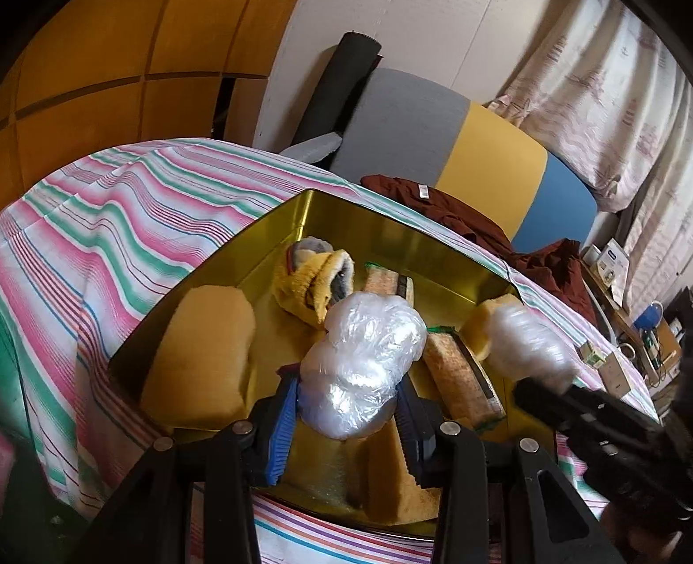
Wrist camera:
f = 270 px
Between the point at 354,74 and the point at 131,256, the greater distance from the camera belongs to the point at 354,74.
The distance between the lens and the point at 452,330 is 232 mm.
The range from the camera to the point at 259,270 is 238 mm.
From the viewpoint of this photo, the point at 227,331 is 125 mm away.
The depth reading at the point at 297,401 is 104 mm.
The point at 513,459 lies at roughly 57 mm from the camera.
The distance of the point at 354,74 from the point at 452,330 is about 1053 mm.
